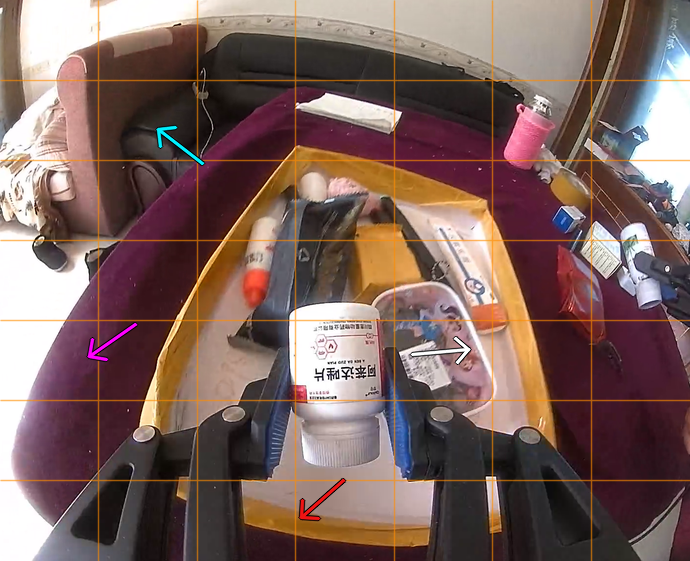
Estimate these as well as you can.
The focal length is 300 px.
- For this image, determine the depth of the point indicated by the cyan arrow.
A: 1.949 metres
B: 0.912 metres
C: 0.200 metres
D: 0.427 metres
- B
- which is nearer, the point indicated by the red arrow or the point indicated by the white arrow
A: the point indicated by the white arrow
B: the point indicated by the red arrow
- B
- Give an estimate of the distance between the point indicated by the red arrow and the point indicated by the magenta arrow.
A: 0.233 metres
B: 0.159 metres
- B
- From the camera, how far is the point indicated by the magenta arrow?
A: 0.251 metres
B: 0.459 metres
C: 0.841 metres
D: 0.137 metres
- D
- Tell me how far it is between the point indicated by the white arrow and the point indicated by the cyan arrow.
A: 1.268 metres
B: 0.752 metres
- A
